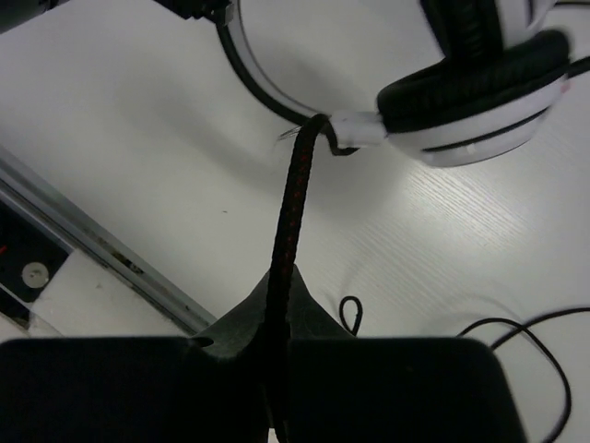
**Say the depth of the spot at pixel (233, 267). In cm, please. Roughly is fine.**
40 cm

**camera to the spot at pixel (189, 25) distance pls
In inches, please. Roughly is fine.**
16 in

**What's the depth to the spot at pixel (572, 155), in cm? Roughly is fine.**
38 cm

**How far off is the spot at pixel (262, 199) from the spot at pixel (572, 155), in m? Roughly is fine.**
0.33 m

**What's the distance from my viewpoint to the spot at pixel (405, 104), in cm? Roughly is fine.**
20 cm

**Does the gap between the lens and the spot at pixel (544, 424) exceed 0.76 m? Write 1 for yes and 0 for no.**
0

